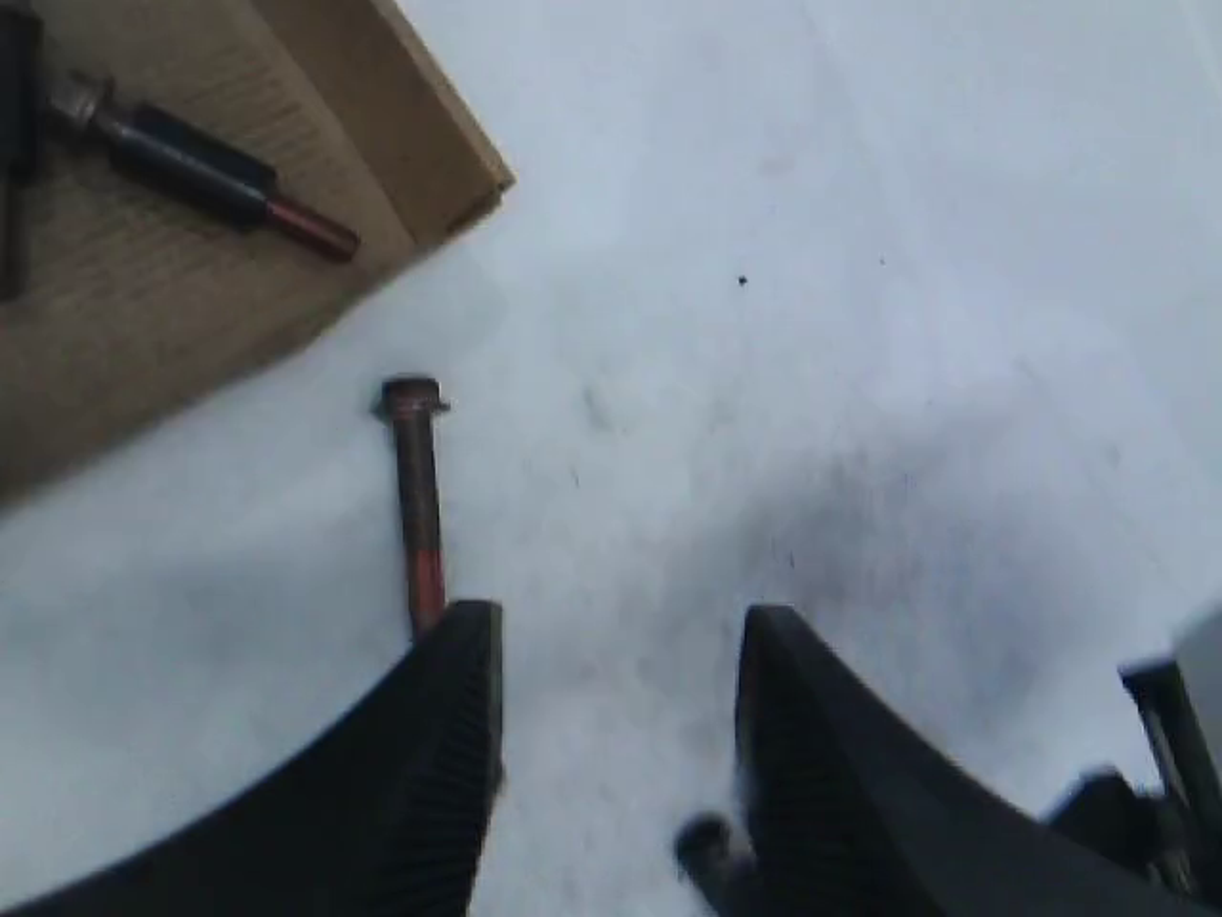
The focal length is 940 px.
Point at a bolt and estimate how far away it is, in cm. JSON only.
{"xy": [409, 405], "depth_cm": 24.0}
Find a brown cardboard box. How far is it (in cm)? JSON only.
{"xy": [149, 304], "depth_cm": 22.6}
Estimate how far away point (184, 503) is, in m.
0.220
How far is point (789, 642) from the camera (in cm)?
10.3
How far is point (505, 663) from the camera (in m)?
0.253
